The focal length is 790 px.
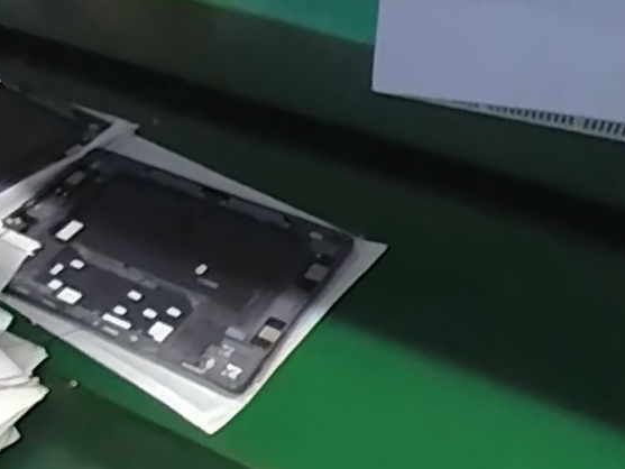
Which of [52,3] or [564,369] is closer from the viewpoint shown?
[564,369]

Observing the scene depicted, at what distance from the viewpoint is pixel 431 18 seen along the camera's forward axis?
1.790 feet

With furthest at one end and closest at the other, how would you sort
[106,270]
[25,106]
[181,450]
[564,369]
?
1. [25,106]
2. [106,270]
3. [564,369]
4. [181,450]

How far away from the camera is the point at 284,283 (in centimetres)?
57.6

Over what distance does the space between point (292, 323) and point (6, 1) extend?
2.905ft

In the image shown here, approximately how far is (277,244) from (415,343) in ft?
0.451

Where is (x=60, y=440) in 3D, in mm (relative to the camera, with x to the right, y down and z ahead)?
(-148, 121, 465)

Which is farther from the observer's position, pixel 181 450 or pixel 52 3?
pixel 52 3

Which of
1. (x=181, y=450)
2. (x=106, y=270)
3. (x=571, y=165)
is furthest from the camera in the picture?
(x=571, y=165)

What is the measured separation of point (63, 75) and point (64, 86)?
1.5cm

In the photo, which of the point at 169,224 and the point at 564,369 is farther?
the point at 169,224

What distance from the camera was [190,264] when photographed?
1.961ft

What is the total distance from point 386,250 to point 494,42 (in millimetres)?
170

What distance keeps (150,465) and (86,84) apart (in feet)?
1.532

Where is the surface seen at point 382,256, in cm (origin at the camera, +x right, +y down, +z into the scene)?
(5.2, 1.7, 59.7)

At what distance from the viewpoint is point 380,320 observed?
1.813 ft

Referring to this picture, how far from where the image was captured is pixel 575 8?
49.6 centimetres

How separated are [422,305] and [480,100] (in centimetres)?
15.1

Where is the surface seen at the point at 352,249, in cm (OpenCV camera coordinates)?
(3.1, 1.2, 60.1)

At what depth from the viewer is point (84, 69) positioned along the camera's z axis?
0.819 meters

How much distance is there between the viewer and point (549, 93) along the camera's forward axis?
0.533 meters

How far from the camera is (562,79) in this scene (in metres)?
0.522

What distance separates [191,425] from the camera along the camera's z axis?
48.6cm
